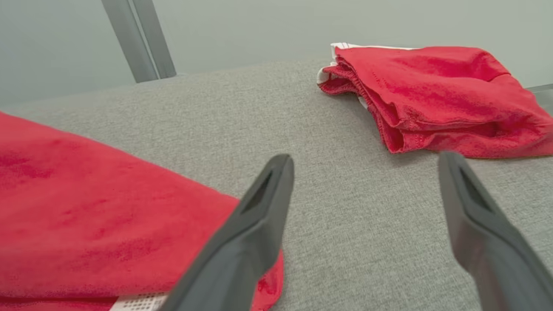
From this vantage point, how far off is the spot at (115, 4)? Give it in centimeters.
66.2
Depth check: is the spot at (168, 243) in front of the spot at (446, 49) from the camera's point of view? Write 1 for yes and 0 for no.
1
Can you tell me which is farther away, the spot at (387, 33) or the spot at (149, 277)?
spot at (387, 33)
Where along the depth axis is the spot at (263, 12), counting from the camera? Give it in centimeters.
68.3
